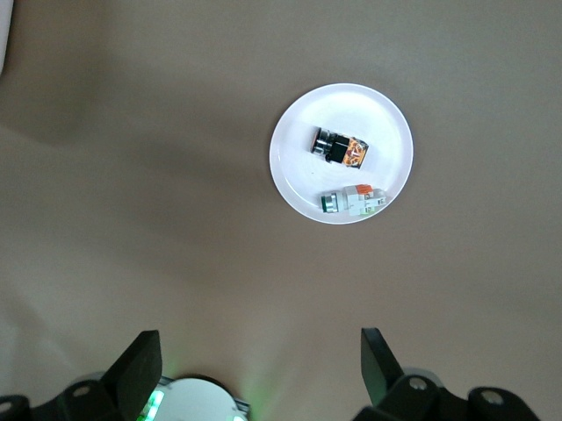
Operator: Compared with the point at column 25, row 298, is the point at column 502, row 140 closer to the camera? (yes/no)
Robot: yes
